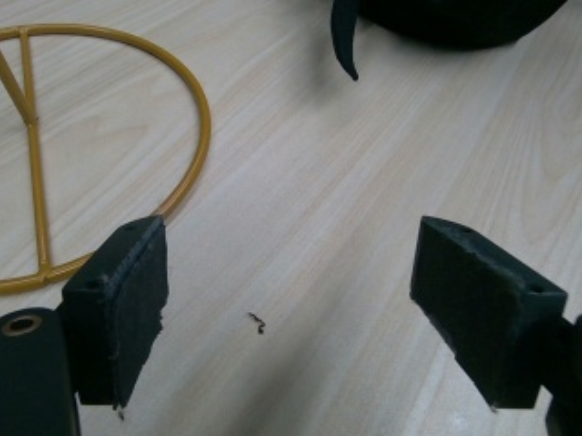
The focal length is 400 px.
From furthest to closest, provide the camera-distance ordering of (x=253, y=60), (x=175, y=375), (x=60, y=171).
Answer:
(x=253, y=60) → (x=60, y=171) → (x=175, y=375)

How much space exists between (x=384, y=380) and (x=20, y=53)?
0.231 meters

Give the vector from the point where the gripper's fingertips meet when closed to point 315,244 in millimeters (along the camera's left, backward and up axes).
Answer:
(-10, -46, -3)

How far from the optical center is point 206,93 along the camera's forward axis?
0.652ft

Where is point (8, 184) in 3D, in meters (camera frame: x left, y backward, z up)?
(0.116, -0.152, 0.014)

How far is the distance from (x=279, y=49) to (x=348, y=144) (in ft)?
0.257

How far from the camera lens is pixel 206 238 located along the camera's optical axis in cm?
15.3

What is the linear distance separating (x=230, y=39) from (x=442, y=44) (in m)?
0.132

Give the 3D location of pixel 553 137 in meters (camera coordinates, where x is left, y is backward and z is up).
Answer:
(-0.137, -0.219, 0.043)

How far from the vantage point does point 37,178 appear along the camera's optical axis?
15.4 cm

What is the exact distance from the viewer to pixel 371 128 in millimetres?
202

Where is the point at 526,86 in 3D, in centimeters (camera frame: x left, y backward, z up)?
(-13.6, -24.1, 7.7)

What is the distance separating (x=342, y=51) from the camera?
0.191m

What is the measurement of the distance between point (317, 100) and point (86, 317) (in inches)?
6.72

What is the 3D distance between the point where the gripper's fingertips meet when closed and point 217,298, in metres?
0.043

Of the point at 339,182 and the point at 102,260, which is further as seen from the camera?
the point at 339,182

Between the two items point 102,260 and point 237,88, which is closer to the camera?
point 102,260

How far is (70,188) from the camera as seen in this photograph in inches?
6.15

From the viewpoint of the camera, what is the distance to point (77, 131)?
6.80 inches

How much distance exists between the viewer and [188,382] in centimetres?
12.4

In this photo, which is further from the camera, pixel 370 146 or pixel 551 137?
pixel 551 137

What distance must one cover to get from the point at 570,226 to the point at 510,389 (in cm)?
14.3

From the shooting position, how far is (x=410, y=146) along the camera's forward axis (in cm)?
19.9

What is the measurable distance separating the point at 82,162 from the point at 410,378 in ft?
0.507

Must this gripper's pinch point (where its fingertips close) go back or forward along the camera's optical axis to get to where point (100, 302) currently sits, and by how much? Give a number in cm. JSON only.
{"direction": "back", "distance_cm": 5.1}

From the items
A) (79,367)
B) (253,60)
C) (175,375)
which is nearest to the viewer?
(79,367)

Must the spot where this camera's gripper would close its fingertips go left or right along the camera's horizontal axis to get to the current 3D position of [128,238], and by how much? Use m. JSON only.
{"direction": "left", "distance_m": 0.034}
